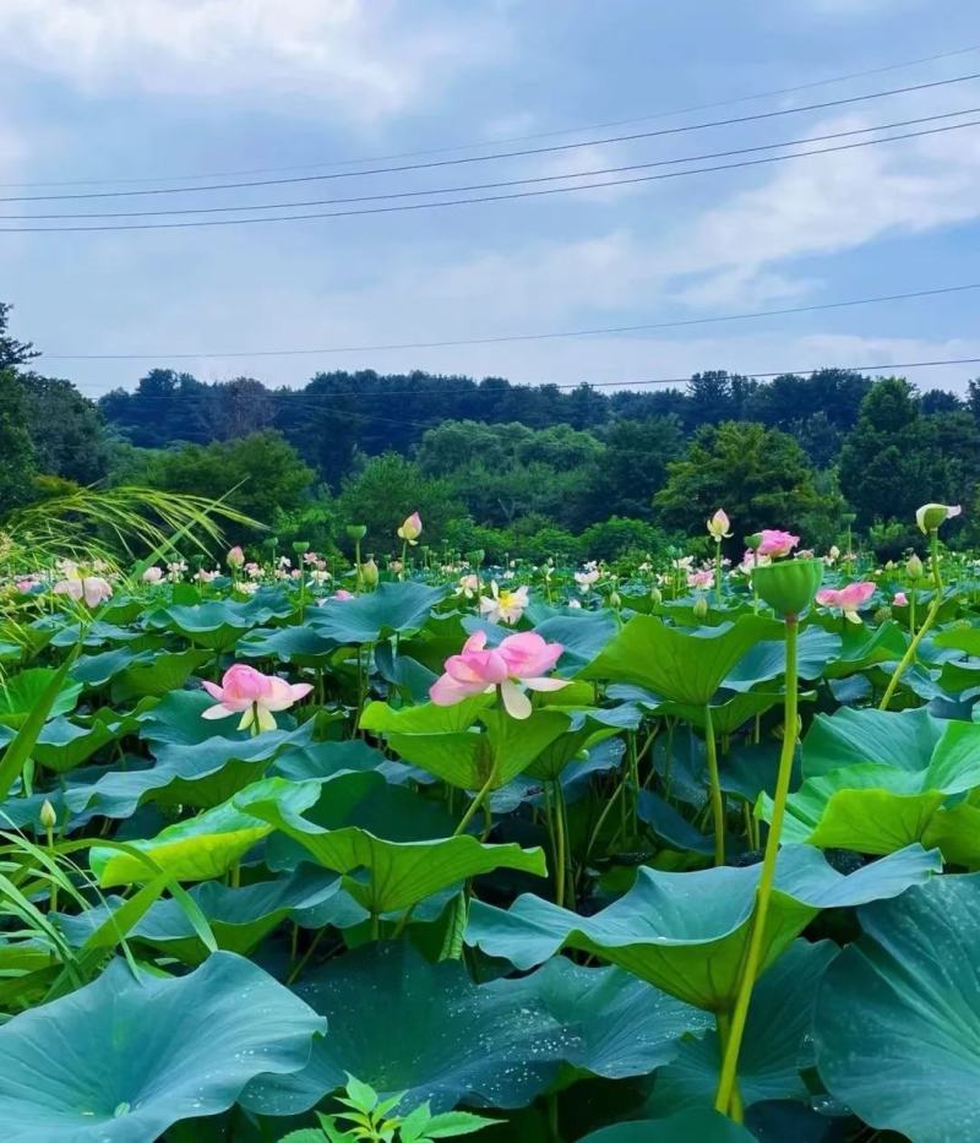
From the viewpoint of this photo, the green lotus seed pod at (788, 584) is 184.7 cm away.
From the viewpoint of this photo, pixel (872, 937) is 197.7 cm away.
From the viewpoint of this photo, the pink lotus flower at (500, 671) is 239.5 cm away.
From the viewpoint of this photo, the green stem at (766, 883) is 185.0 cm away.
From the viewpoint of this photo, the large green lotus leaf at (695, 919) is 205.7 cm away.
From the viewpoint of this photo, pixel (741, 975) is 190.3 cm away.
